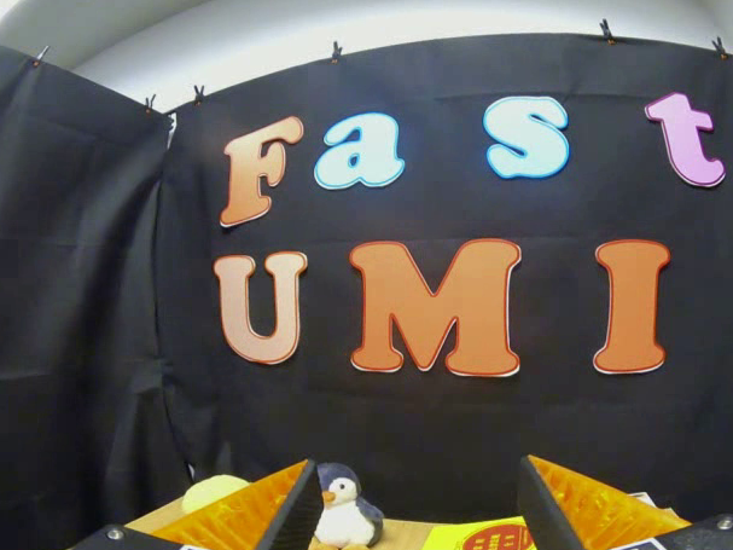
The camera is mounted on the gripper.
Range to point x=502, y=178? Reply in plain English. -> The depth is 817 millimeters.
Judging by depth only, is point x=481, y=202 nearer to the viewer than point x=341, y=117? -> yes
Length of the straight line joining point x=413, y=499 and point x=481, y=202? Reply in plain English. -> roughly 806 millimeters
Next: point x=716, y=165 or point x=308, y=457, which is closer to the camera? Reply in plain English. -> It looks like point x=716, y=165 is nearer.
